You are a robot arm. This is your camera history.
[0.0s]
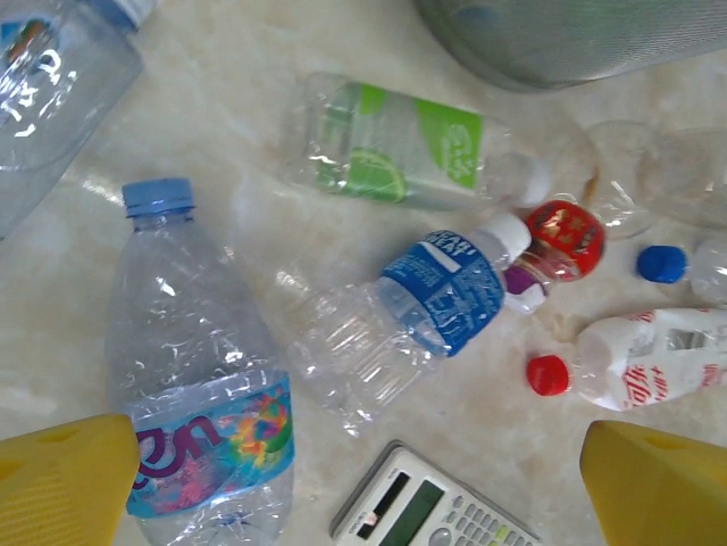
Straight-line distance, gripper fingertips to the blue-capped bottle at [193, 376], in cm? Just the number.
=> 14
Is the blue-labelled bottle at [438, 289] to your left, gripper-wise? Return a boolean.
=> false
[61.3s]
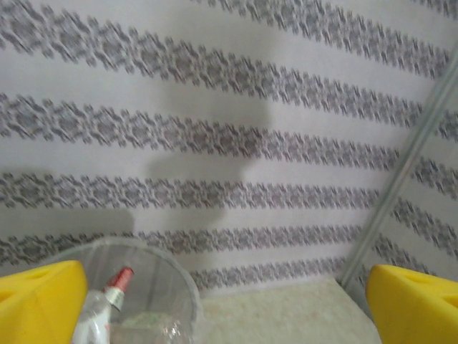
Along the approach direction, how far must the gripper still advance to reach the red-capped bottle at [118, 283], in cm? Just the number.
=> 27
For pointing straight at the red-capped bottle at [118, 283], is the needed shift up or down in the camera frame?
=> down
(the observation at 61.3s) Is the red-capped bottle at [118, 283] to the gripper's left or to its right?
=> left
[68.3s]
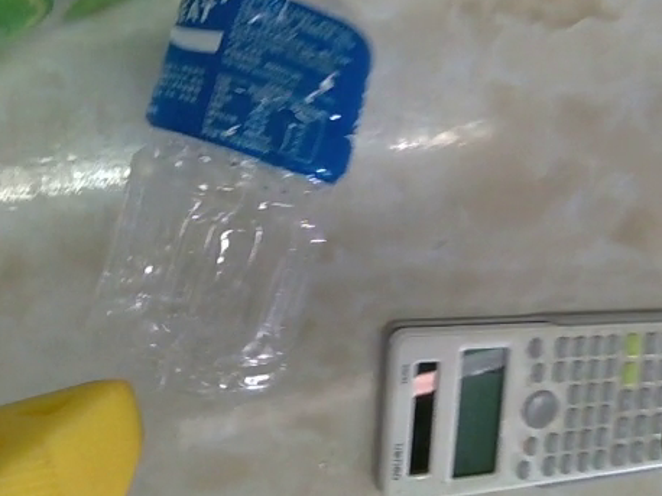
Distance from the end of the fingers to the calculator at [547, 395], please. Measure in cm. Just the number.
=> 19
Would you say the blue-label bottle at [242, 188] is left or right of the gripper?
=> left
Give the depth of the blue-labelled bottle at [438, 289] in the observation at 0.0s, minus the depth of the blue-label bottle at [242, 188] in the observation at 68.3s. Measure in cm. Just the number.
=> 7
